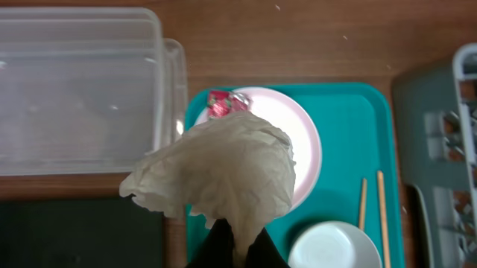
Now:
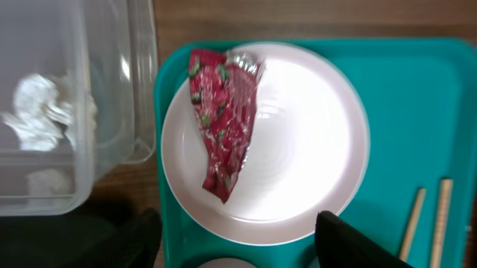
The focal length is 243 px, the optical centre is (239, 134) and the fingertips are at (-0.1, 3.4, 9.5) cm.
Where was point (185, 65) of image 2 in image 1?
[204, 101]
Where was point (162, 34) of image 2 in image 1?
[190, 85]
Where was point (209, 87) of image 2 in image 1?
[220, 111]
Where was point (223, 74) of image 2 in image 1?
[228, 104]
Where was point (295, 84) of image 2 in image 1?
[271, 110]
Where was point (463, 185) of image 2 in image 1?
[390, 175]
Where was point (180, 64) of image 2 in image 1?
[201, 101]
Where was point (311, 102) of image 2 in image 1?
[283, 121]
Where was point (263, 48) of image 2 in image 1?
[250, 90]
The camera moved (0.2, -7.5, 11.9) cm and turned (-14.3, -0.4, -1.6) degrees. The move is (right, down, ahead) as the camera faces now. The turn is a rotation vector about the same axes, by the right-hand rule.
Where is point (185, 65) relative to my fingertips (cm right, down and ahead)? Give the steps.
Same point in image 1: (204, 101)
Lens distortion: small
Without the rotation = (204, 101) rotated by (14.3, 0.4, 1.6) degrees = (205, 35)
Disparity in y = 35 - 65 = -30 px
Pixels from centre = 35 - 134 = -99 px
Depth = (focal length · move down - pixels from centre · move ahead) / disparity = (243 · (-7.5) - (-99) · 11.9) / (-30) = (-1822.5 - (-1178.1)) / (-30) = -644.4 / (-30) = 21.5 cm
Right of the camera = (x - centre x) · depth / focal length = (185 - 239) · 21.5 / 243 = -4.8 cm
Down from the camera = (y - centre y) · depth / focal length = (65 - 134) · 21.5 / 243 = -6.1 cm
From the fingertips = (right, down, depth) - fingertips = (-4.8, -6.1, 21.5) - (-0.1, 3.4, 9.5) = (-4.7, -9.5, 12.0) cm
Would closing now pinch that exact spot? no
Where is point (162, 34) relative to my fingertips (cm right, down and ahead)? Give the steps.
Same point in image 1: (190, 85)
Lens distortion: small
Without the rotation = (190, 85) rotated by (14.3, 0.4, 1.6) degrees = (190, 16)
Disparity in x = 190 - 162 = 28 px
Pixels from centre = 190 - 239 = -49 px
Depth = (focal length · move right - pixels from centre · move ahead) / disparity = (243 · 0.2 - (-49) · 11.9) / 28 = (48.6 - (-583.1)) / 28 = 631.7 / 28 = 22.6 cm
Right of the camera = (x - centre x) · depth / focal length = (162 - 239) · 22.6 / 243 = -7.2 cm
Down from the camera = (y - centre y) · depth / focal length = (34 - 134) · 22.6 / 243 = -9.3 cm
From the fingertips = (right, down, depth) - fingertips = (-7.2, -9.3, 22.6) - (-0.1, 3.4, 9.5) = (-7.1, -12.7, 13.1) cm
Would closing now pinch that exact spot? no
